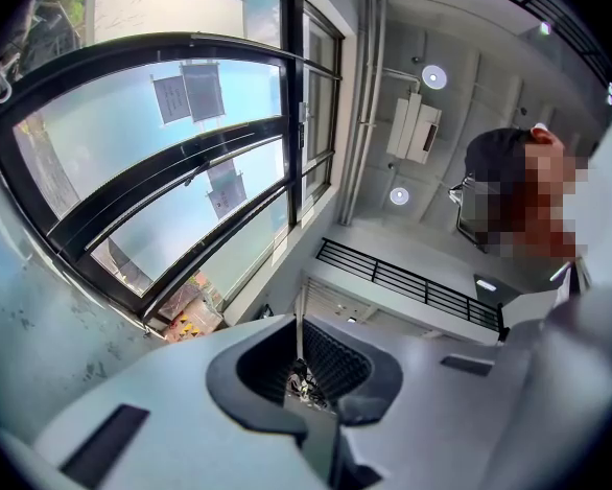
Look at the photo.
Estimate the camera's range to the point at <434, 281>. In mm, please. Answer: Roughly 3523 mm from the viewpoint.
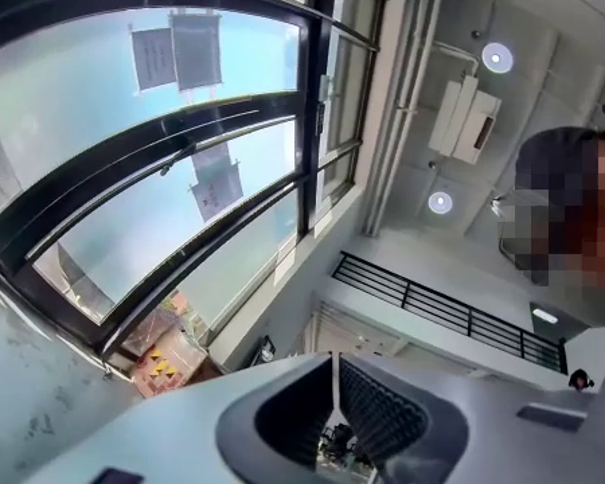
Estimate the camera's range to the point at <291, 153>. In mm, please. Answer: Roughly 2111 mm from the viewpoint.
